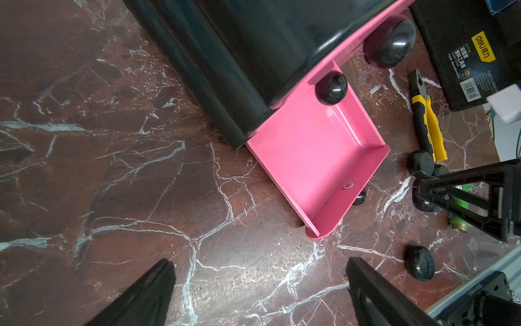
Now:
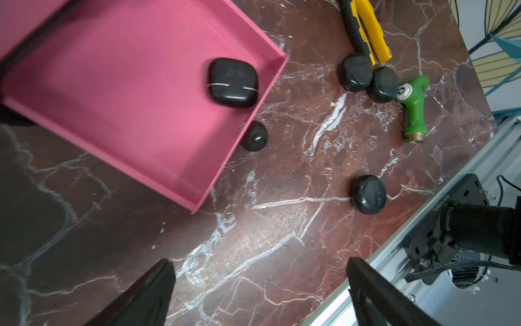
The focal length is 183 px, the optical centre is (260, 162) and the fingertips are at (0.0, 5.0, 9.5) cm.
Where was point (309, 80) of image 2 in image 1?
[387, 161]
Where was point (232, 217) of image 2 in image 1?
[323, 249]
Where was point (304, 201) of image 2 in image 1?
[372, 253]
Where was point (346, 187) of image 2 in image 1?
[403, 251]
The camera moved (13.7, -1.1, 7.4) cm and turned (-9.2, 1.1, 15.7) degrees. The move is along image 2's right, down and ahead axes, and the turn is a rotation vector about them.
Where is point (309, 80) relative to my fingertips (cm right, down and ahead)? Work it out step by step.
Match in image 1: (387, 161)
Lens distortion: small
Without the rotation = (387, 161) rotated by (9.2, -1.1, -15.7) degrees = (376, 97)
Disparity in x = 376 - 309 = 67 px
Pixels from centre = 376 - 260 = 116 px
Depth = (focal length * move right - pixels from centre * move ahead) / disparity = (183 * 13.7 - 116 * 7.4) / 67 = (2507.1 - 858.4) / 67 = 1648.7 / 67 = 24.6 cm
Right of the camera: about 6.7 cm
Down from the camera: about -10.2 cm
From the fingertips = (right, down, depth) - fingertips = (6.7, -10.2, 24.6) - (0.0, 5.0, 9.5) = (6.7, -15.2, 15.1) cm
Between the fingers? no
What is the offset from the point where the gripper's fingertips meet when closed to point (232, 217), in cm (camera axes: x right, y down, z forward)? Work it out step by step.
Match in image 1: (323, 249)
Lens distortion: small
Without the rotation = (323, 249) rotated by (9.2, -1.1, -15.7) degrees = (332, 197)
Disparity in x = 332 - 232 = 100 px
Pixels from centre = 332 - 260 = 72 px
Depth = (focal length * move right - pixels from centre * move ahead) / disparity = (183 * 13.7 - 72 * 7.4) / 100 = (2507.1 - 532.8) / 100 = 1974.3 / 100 = 19.7 cm
Right of the camera: about -3.0 cm
Down from the camera: about 5.6 cm
From the fingertips = (right, down, depth) - fingertips = (-3.0, 5.6, 19.7) - (0.0, 5.0, 9.5) = (-3.0, 0.6, 10.2) cm
Between the fingers? no
